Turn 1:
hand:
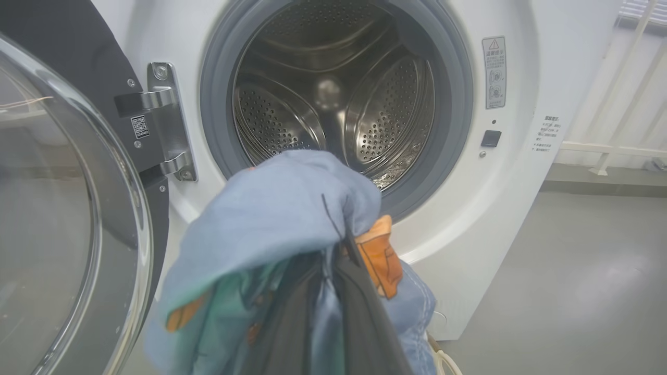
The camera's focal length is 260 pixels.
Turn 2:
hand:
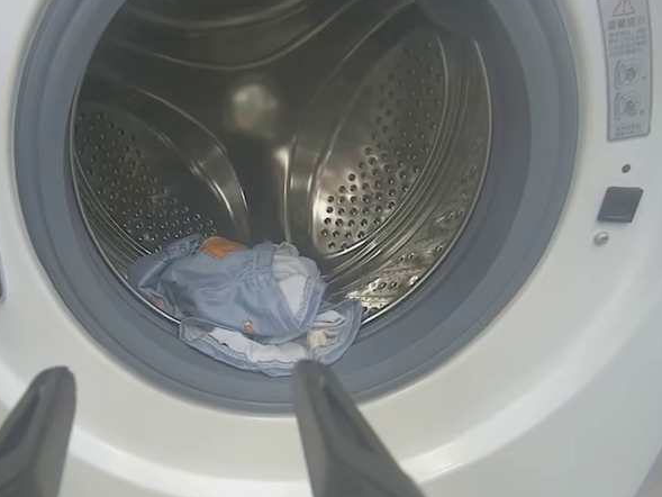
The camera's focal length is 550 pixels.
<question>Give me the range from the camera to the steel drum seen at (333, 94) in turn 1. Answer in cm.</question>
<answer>64.5</answer>
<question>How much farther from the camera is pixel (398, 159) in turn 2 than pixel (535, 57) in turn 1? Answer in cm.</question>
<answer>45.2</answer>
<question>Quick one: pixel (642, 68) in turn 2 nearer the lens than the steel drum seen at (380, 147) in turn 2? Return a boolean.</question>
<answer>true</answer>
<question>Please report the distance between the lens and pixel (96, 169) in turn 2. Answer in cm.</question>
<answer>68.5</answer>
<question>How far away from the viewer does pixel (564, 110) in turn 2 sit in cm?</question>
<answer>36.3</answer>
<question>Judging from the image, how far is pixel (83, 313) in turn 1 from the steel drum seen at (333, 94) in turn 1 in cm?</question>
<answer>61.4</answer>
